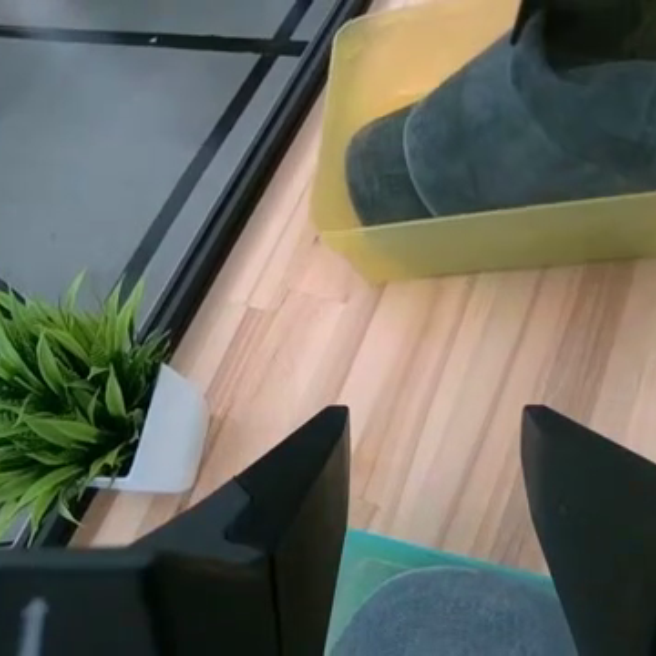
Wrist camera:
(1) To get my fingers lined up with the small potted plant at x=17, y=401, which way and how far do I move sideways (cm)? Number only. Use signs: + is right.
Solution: -17.5
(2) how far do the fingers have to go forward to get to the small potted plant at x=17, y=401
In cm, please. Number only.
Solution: 13.8
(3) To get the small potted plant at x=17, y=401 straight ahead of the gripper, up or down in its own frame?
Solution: down
